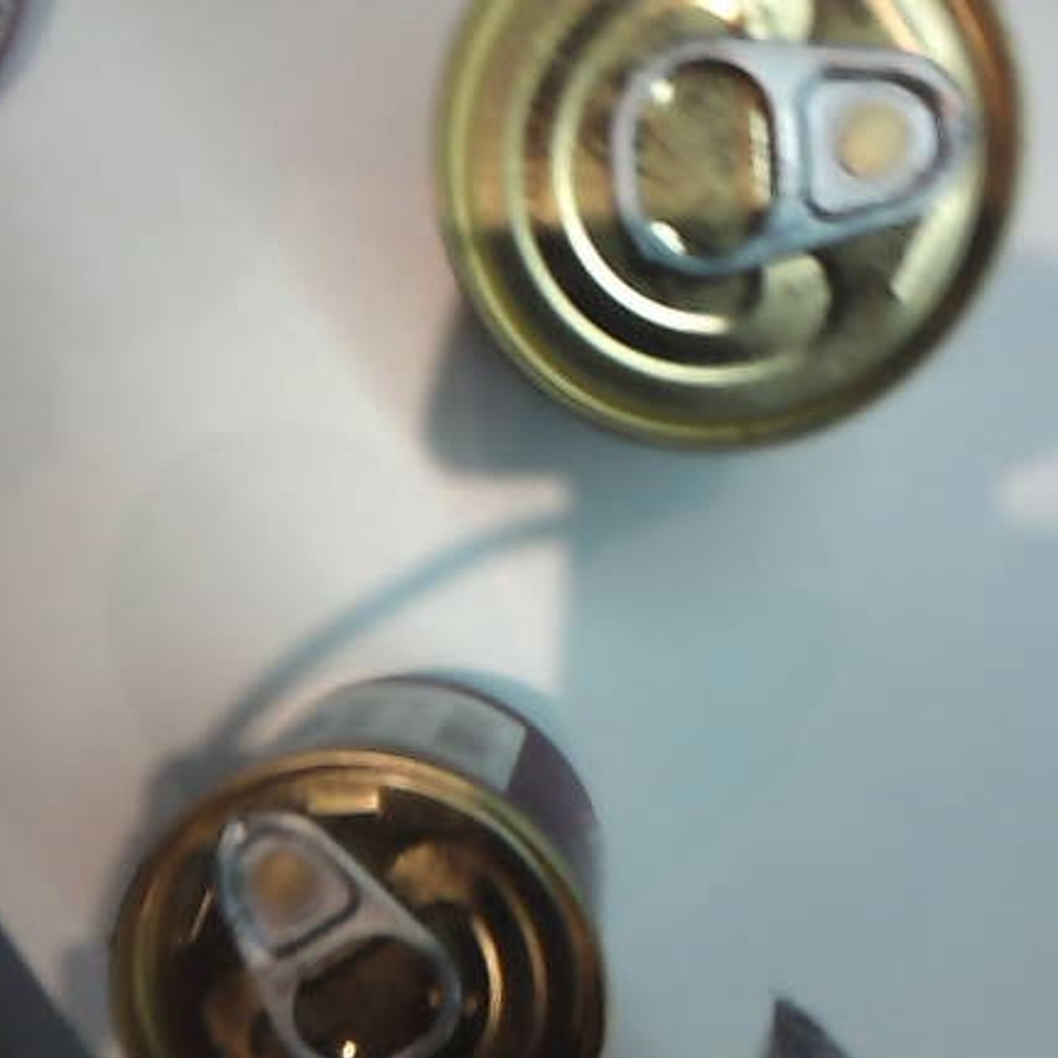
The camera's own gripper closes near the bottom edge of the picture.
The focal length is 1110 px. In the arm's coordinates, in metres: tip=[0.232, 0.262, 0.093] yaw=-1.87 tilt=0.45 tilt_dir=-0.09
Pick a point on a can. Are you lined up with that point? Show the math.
Can: at (362, 975)
Going straight down, the gripper lands at: (418, 935)
Gap right in the picture ≈ -0.006 m
Gap up in the picture ≈ -0.006 m
Picture right, in the arm's axes = (cos(yaw), sin(yaw)) = (cos(-1.87), sin(-1.87)) = (-0.295, -0.956)
Picture up, in the arm's axes = (-sin(yaw), cos(yaw)) = (0.956, -0.295)
Move = gap right * picture right + gap up * picture up = -0.006 * (-0.295, -0.956) + (-0.006) * (0.956, -0.295) = (-0.004, 0.008) m
Target = tip + move = (0.232, 0.262) + (-0.004, 0.008) = (0.228, 0.270) m
Length of the move = sqrt((-0.004)^2 + 0.008^2) = 0.009 m
Lined up (within 0.02 m)? 0.009 < 0.02, so yes
